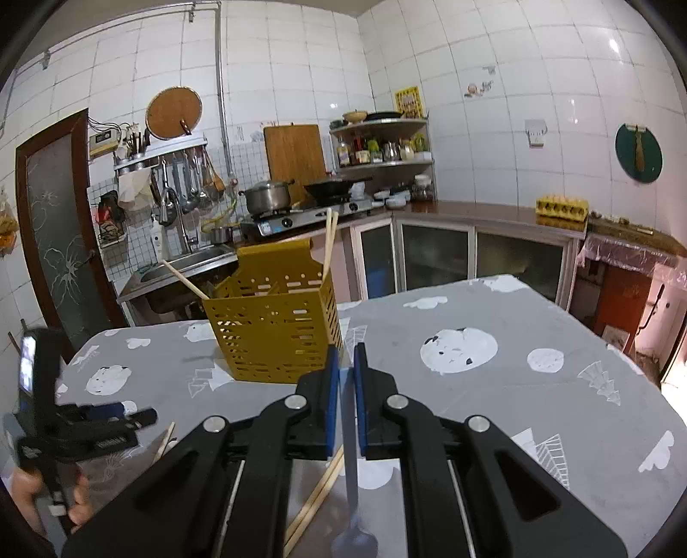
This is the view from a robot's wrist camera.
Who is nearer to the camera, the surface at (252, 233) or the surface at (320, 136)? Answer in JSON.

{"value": "surface at (252, 233)"}

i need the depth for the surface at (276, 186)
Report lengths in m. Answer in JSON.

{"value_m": 1.28}

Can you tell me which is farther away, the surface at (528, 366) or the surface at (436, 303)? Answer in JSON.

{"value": "surface at (436, 303)"}

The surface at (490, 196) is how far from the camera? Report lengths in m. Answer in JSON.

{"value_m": 1.53}

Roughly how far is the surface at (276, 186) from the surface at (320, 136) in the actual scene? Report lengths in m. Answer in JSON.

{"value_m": 0.76}

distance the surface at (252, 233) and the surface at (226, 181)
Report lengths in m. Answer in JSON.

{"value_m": 0.46}

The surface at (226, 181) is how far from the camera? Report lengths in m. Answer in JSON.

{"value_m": 1.43}

